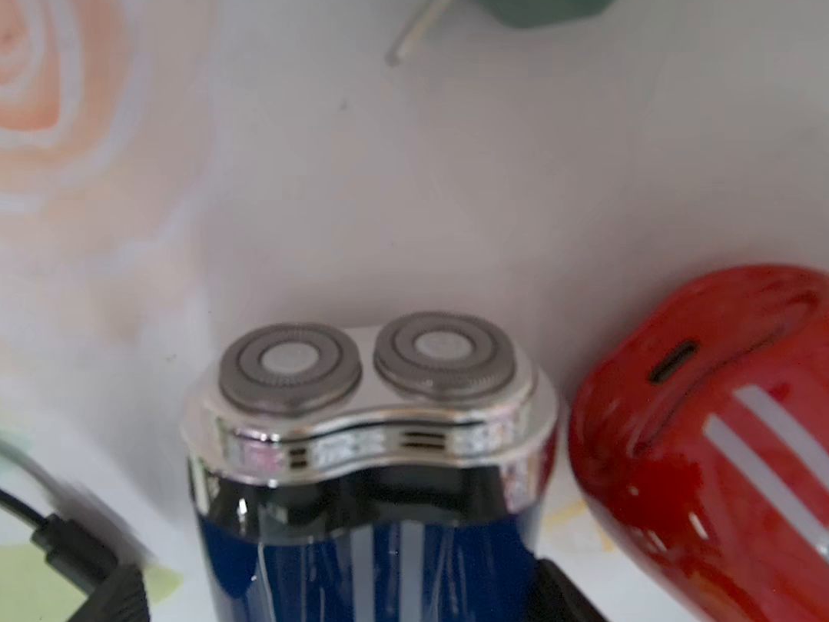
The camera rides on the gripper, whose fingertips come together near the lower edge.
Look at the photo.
Left/right offset of the red shaver at 794,472 with respect to the end effector?
(1) right by 7 centimetres
(2) left by 7 centimetres
Answer: 1
Say how far the tool tip is from the blue shaver at 373,443.
(1) 13 centimetres
(2) 4 centimetres
(3) 7 centimetres
(4) 22 centimetres
Answer: 2
For the hand to aim right at the red shaver at 794,472, up or down according to its camera?
(1) down
(2) up
Answer: 2
